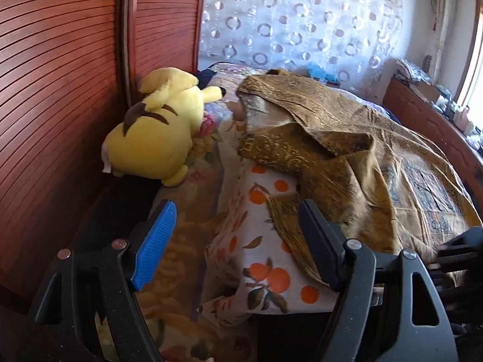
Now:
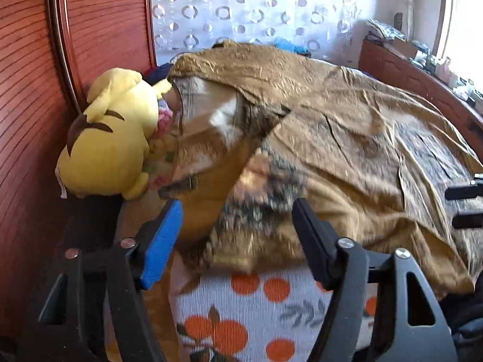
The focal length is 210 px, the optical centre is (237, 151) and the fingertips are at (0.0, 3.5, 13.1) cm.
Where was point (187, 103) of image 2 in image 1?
[250, 116]
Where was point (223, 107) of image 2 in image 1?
[278, 124]
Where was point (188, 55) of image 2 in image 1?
[252, 76]
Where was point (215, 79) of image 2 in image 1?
[273, 101]
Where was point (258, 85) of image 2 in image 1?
[305, 113]
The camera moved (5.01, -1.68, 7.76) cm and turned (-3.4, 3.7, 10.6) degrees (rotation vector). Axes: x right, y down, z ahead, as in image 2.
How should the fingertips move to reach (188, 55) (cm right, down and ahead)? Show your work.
Match in image 1: (252, 76)
Lens distortion: too large to triangulate
Estimated depth ≈ 28.2 cm
Right of the camera ≈ -7.3 cm
Down from the camera ≈ -14.2 cm
From the fingertips = (right, down, depth) - fingertips = (-7.3, -14.2, 28.2) - (0.0, 3.5, 13.1) = (-7.3, -17.7, 15.1) cm
Between the fingers? no
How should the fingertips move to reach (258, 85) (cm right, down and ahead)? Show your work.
Match in image 1: (305, 113)
Lens distortion: too large to triangulate
Estimated depth ≈ 27.0 cm
Right of the camera ≈ 2.8 cm
Down from the camera ≈ -8.8 cm
From the fingertips = (right, down, depth) - fingertips = (2.8, -8.8, 27.0) - (0.0, 3.5, 13.1) = (2.8, -12.3, 13.9) cm
Between the fingers? no
